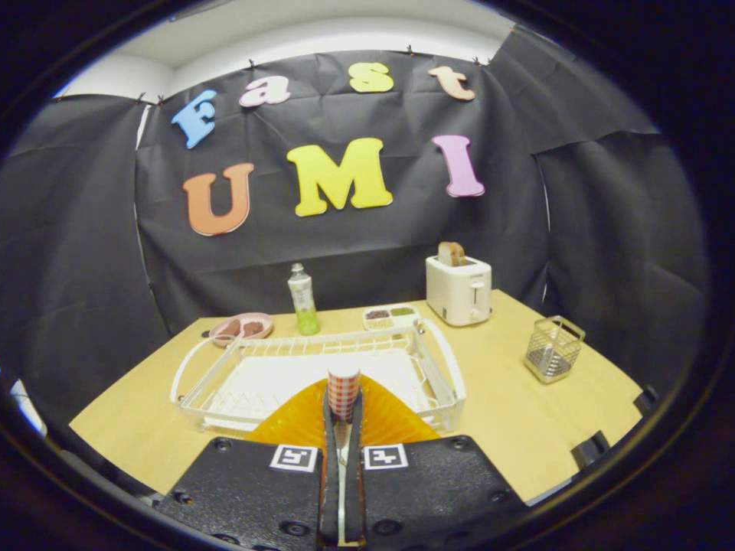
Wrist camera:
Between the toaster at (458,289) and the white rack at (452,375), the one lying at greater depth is the toaster.
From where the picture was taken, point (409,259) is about 87.5 centimeters away.
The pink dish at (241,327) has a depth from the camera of 66.7 centimeters.
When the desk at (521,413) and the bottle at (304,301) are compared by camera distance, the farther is the bottle.
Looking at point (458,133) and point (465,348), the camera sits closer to point (465,348).
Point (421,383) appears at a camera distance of 38.0 centimeters.
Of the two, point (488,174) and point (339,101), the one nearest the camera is point (339,101).
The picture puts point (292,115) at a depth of 70.4 centimeters.
